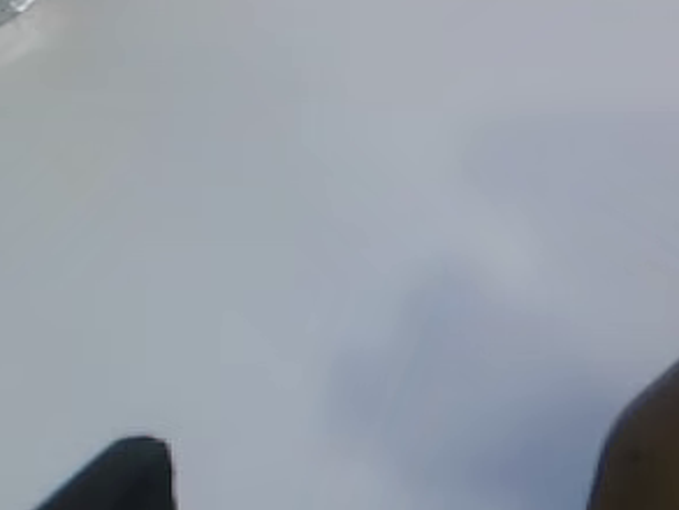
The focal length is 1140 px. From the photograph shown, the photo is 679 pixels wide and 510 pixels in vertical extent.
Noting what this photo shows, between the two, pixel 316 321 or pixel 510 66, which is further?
pixel 510 66

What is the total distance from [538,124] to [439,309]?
0.079 m

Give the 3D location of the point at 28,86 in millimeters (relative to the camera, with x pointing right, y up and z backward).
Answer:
(-111, 61, -421)

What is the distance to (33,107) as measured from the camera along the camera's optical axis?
41.7 centimetres

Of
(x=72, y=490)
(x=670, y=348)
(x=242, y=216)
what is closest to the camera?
(x=72, y=490)

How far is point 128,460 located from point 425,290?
0.870 ft

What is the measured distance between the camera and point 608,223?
0.379 metres

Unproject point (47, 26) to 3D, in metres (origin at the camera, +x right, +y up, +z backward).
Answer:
(-0.107, 0.085, -0.432)

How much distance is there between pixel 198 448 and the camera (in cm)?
35.8

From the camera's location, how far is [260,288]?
37.9 cm

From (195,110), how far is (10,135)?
0.065 m

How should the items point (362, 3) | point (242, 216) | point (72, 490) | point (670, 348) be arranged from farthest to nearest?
point (362, 3)
point (242, 216)
point (670, 348)
point (72, 490)

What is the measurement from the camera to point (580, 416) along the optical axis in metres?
0.352

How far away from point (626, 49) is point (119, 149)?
18.6 centimetres

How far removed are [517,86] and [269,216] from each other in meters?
0.101

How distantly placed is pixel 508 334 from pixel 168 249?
0.385 feet

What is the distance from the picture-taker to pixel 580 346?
14.23 inches

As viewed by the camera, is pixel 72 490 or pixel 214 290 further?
pixel 214 290

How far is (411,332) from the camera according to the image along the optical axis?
0.368 meters

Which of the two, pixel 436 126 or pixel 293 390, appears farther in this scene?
pixel 436 126

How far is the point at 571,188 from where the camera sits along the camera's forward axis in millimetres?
386

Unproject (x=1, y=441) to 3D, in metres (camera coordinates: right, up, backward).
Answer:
(-0.103, -0.057, -0.365)

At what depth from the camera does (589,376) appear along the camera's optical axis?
357mm
